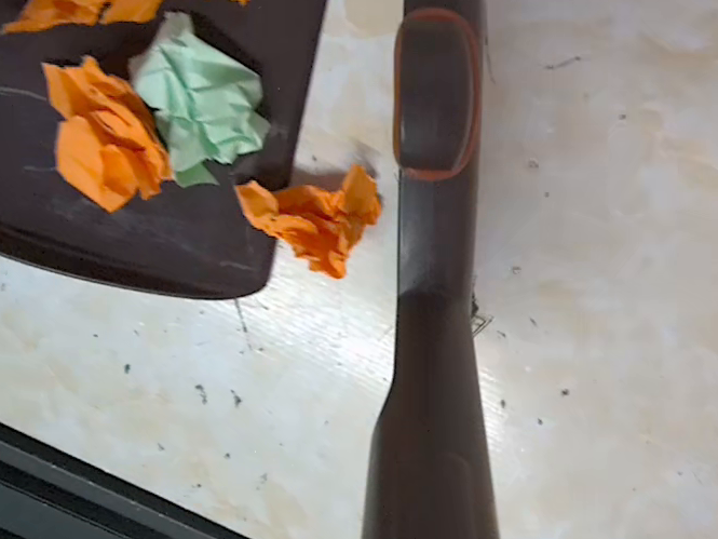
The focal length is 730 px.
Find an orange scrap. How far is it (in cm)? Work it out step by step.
Position in the image: (308, 216)
Edges: (307, 185), (320, 272)
Size in the image = sqrt((320 - 307)**2 + (272 - 185)**2) = 88 px
Real size ~ 3.1 cm
Depth = focal length * real size / size in the image = 730 * 3.1 / 88 = 25.7 cm
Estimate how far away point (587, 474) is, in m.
0.312
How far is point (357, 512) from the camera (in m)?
0.316
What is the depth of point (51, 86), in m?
0.247
